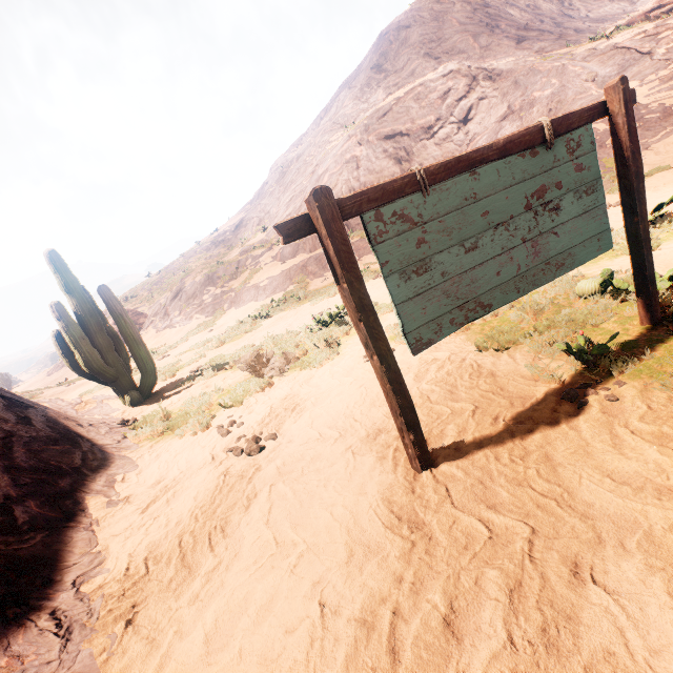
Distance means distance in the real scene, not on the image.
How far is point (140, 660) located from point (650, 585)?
109 inches

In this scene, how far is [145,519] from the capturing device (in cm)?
347

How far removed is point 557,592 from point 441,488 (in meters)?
0.90

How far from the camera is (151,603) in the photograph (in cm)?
236

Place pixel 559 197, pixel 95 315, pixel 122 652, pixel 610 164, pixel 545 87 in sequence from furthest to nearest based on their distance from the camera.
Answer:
pixel 545 87 > pixel 610 164 > pixel 95 315 > pixel 559 197 > pixel 122 652

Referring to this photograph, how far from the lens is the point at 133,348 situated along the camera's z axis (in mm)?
8305

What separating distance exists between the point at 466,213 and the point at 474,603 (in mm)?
2514

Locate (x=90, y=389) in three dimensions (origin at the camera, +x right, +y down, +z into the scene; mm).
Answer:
(-10803, 2336, 14805)

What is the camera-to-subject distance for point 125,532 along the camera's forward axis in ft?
10.9

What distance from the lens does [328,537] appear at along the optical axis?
7.57ft

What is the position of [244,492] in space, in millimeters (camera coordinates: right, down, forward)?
(-847, 1438, 3098)

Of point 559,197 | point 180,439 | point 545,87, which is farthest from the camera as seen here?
point 545,87

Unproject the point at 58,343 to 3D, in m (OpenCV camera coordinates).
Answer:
(-6.56, 0.16, 7.94)

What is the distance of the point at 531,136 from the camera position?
2738 millimetres

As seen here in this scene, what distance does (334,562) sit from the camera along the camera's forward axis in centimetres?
212

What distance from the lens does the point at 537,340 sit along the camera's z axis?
376cm

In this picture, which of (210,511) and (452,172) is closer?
(452,172)

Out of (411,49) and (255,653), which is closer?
(255,653)

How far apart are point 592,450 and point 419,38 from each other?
44.7m

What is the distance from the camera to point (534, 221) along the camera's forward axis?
287 centimetres

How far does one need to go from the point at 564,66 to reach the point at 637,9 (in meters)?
47.0

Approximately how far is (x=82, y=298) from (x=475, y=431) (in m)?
8.97

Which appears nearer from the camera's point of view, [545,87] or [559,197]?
[559,197]
